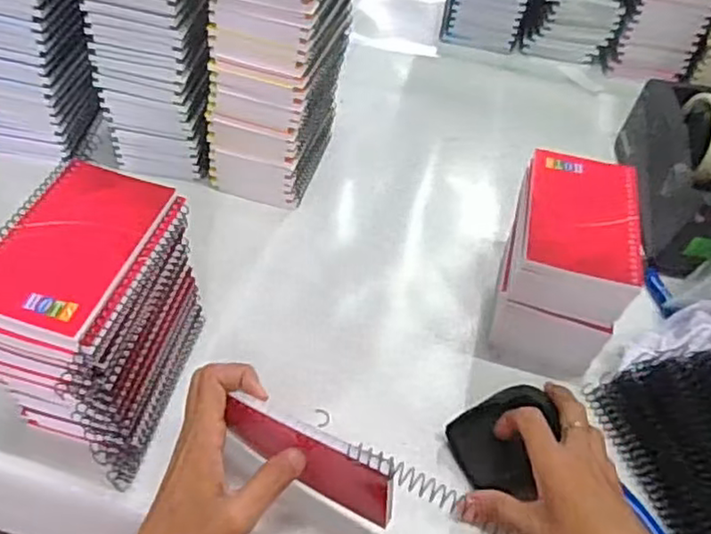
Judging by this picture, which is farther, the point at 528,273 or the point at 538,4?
the point at 538,4

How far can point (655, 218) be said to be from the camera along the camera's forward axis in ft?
2.143

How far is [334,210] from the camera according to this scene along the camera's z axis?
0.653 metres

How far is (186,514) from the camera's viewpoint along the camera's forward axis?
1.217 ft

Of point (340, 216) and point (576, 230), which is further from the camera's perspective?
point (340, 216)

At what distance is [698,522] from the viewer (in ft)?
1.568

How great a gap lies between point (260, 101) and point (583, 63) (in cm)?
49.0

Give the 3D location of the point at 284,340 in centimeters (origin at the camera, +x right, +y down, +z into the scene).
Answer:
(-6.1, 6.1, 55.5)

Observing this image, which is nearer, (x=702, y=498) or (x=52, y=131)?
(x=702, y=498)

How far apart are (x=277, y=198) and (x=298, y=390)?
0.666ft

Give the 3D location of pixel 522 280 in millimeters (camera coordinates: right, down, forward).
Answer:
(122, 9, 494)

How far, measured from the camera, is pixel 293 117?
56.7cm

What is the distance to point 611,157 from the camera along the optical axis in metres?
0.755

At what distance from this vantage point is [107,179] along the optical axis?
428 millimetres

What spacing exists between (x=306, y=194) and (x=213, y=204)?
0.096 metres

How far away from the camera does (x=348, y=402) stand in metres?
0.526

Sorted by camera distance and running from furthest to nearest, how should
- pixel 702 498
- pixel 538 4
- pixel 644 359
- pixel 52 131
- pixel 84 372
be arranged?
1. pixel 538 4
2. pixel 52 131
3. pixel 644 359
4. pixel 702 498
5. pixel 84 372

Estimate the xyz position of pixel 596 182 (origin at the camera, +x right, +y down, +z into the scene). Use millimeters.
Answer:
(192, -69, 538)

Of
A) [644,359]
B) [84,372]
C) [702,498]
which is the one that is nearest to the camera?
[84,372]

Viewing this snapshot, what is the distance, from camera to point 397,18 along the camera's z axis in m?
0.868

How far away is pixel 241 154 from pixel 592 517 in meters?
0.407

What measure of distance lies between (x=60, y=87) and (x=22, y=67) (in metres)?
0.036

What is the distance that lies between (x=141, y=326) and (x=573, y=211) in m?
0.338
